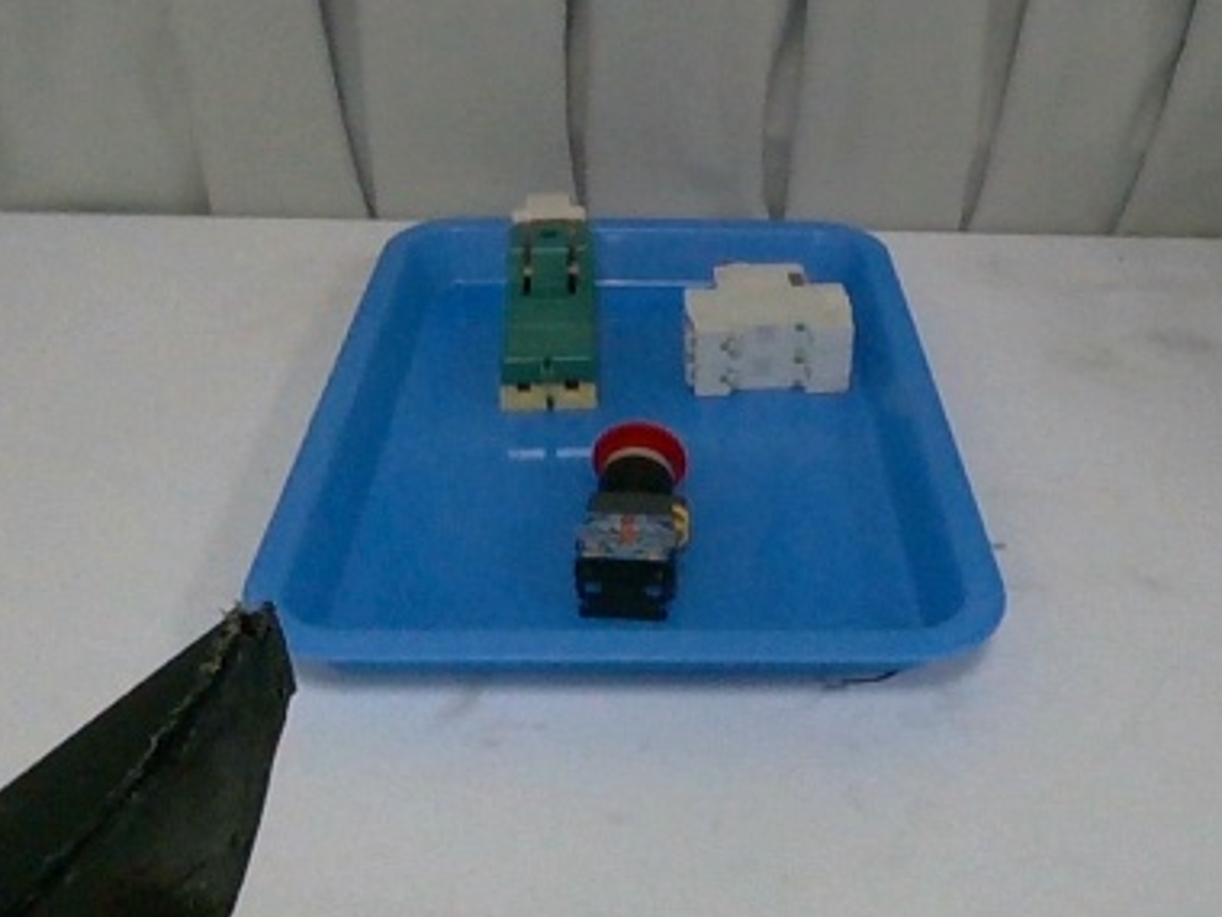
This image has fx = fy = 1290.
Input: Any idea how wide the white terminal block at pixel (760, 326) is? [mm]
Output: 78
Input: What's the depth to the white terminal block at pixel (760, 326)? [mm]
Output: 599
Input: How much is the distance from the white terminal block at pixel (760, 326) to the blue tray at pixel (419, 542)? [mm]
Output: 187
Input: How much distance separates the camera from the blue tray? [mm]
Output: 514
